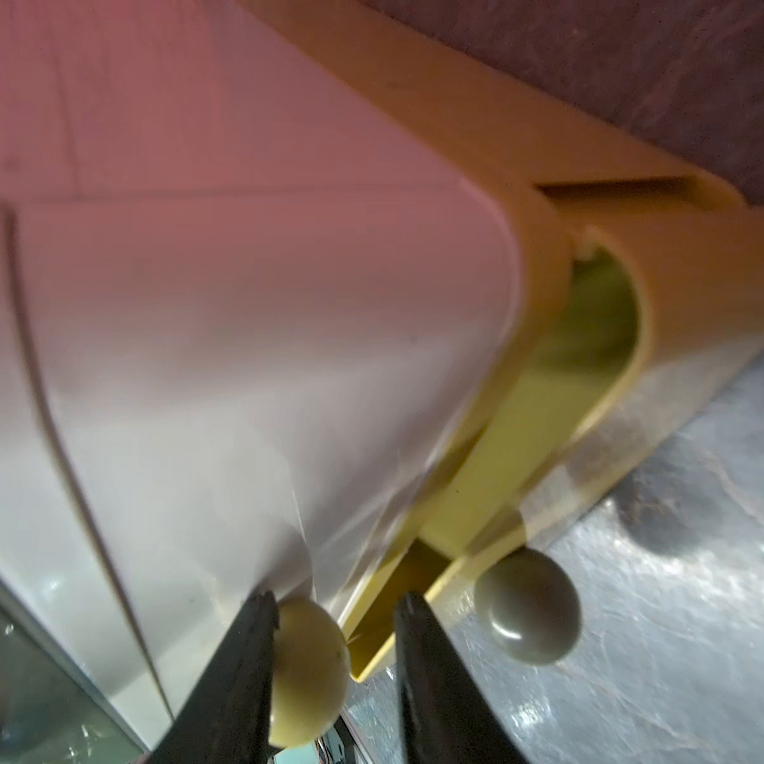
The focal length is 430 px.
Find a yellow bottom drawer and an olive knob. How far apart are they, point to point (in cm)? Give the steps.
Yellow bottom drawer: at (684, 263), depth ~ 6.4 cm
Olive knob: at (528, 615), depth ~ 11.6 cm
Difference across the image ~ 7.6 cm
Depth difference = 11.6 - 6.4 = 5.2 cm
Total distance = sqrt(difference across the image**2 + depth difference**2) = sqrt(7.6**2 + 5.2**2) = 9.2 cm
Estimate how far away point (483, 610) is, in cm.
12.3
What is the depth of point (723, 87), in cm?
9.4
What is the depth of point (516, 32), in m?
0.133
